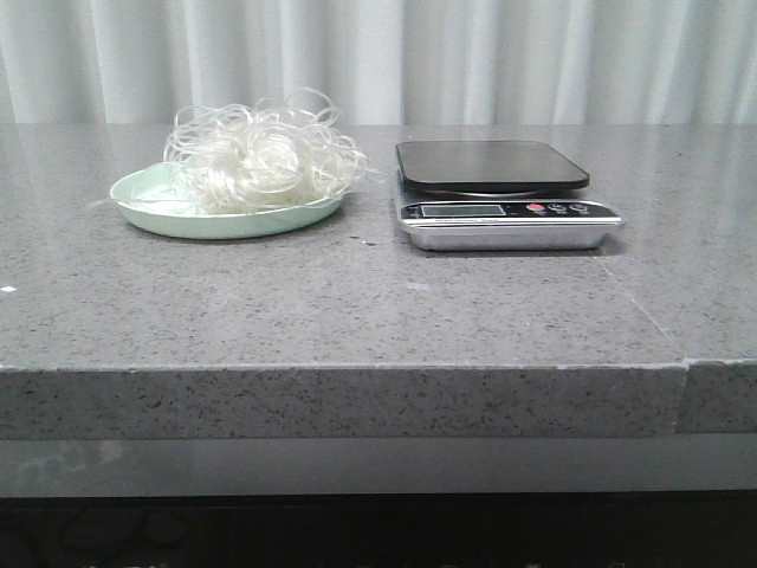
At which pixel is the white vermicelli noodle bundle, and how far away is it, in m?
(288, 150), 0.396 m
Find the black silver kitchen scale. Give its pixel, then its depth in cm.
(458, 195), 42.0 cm
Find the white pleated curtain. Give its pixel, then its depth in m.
(63, 62), 0.860 m
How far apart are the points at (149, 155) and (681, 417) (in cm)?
82.4
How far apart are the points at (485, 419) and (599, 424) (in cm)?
5.3
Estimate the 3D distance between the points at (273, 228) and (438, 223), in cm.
11.3
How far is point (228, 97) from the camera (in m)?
0.850
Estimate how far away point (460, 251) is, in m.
0.375
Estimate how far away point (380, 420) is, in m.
0.268
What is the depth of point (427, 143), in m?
0.932
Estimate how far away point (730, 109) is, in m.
0.857
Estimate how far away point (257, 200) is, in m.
0.384
